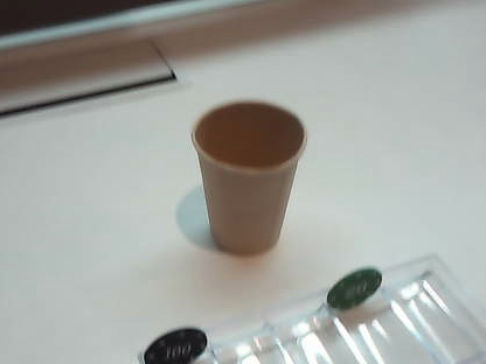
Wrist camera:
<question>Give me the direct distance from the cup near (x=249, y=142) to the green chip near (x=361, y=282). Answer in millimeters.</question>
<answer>122 mm.</answer>
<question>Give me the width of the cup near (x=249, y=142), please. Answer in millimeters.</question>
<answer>60 mm.</answer>
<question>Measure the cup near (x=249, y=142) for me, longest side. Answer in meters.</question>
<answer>0.103 m.</answer>
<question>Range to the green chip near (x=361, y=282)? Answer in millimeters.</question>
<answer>333 mm.</answer>
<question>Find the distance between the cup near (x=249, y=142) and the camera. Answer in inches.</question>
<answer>14.6 in.</answer>
